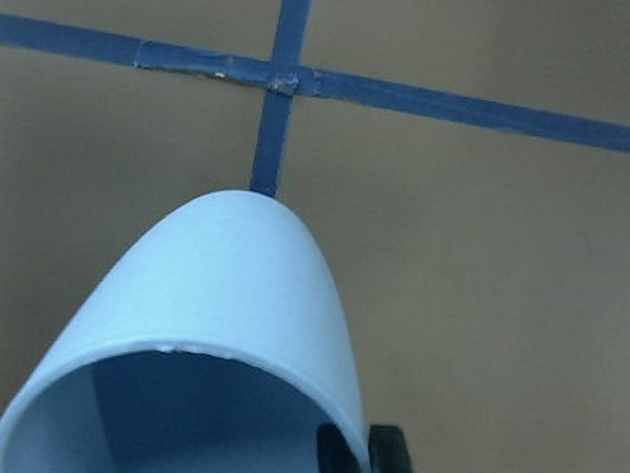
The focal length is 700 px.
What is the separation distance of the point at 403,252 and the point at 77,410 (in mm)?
131

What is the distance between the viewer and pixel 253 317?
0.149 metres

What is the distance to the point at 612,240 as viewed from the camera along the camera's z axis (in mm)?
275

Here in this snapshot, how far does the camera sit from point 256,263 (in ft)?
0.568

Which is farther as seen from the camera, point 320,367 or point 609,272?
point 609,272

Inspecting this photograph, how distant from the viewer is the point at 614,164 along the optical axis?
26.9 cm

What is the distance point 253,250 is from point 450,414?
137 mm

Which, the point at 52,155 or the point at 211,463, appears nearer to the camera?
the point at 211,463

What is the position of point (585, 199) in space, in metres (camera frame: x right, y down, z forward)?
(0.104, -0.014, 0.270)

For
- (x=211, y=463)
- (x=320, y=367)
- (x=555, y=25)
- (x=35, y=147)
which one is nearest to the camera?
(x=320, y=367)

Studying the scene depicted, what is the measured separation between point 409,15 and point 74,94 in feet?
0.390

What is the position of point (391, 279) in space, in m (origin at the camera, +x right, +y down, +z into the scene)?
(0.029, 0.016, 0.263)

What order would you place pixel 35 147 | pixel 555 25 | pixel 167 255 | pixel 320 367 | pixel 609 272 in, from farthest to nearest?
pixel 609 272, pixel 555 25, pixel 35 147, pixel 167 255, pixel 320 367

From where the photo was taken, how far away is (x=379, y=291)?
0.263 m

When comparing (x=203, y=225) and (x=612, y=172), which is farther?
(x=612, y=172)

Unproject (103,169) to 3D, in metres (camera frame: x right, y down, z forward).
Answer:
(-0.072, -0.023, 0.239)

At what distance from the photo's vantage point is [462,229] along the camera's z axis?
0.264 metres

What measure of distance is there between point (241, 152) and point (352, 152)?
0.040m

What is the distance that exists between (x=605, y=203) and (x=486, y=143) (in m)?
0.054

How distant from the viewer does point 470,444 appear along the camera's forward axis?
0.919 ft

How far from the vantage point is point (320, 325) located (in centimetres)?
16.6

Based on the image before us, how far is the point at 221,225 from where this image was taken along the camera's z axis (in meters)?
0.188

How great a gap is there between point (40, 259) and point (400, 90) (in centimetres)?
14.0
